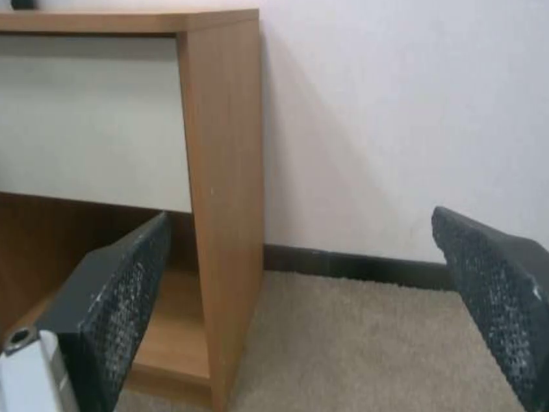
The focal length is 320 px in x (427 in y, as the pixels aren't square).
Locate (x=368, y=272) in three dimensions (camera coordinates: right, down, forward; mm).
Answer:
(221, 119, 742)

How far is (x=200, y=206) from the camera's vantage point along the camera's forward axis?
0.387 meters

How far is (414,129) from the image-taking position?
2.048ft

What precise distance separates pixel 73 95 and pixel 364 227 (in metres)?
0.573

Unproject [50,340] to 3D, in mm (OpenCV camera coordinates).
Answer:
(-51, 23, 70)

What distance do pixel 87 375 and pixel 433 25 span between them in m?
0.647

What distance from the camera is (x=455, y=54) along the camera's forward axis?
57.0cm

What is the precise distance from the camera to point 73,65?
351mm

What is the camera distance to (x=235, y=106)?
1.579ft

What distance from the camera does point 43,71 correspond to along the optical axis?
35.9 cm

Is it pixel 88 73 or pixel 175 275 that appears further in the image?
pixel 175 275

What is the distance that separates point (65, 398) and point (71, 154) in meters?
0.392

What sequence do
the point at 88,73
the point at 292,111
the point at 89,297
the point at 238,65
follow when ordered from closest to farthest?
the point at 89,297, the point at 88,73, the point at 238,65, the point at 292,111

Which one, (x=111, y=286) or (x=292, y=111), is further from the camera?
(x=292, y=111)

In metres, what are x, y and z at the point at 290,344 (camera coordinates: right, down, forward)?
(0.030, 0.205, 0.615)

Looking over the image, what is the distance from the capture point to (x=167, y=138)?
36.0 centimetres

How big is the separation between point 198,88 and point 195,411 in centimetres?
39.8

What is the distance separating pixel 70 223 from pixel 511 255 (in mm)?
784

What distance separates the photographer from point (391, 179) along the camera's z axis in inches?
26.10

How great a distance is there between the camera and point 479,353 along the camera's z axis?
0.594 metres

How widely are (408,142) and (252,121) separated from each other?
0.316 m

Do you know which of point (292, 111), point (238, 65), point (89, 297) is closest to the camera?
point (89, 297)

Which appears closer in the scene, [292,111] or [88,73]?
[88,73]
